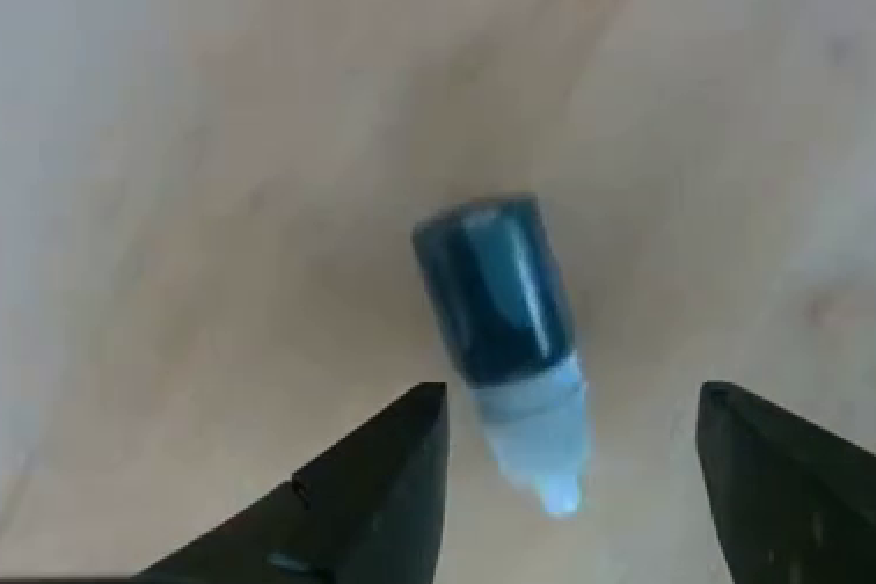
**Sighting down the gripper, is the blue food coloring bottle at (x=504, y=323) within 4 centimetres of that line? Yes or no?**
Yes.

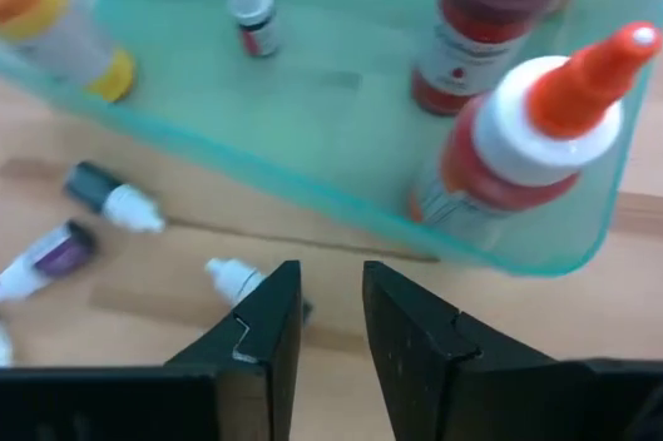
**Sighting down the gripper, is the purple-labelled bottle at (x=55, y=256) within 5 centimetres of that line? Yes or no?**
No.

